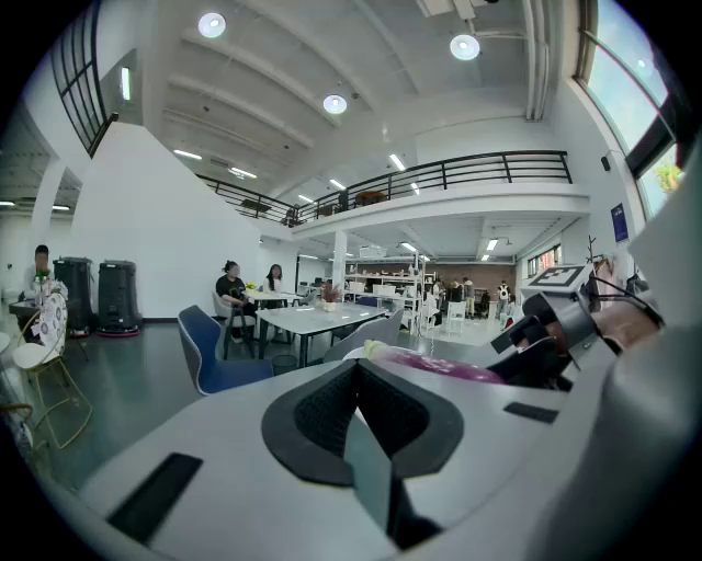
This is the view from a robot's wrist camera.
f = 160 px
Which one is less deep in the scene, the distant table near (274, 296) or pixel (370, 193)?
distant table near (274, 296)
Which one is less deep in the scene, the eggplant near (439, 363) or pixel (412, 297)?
eggplant near (439, 363)
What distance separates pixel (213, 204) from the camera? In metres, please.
2.64
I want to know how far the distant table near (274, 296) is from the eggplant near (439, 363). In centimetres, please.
231
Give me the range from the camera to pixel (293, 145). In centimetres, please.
515
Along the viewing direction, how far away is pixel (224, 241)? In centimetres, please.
288
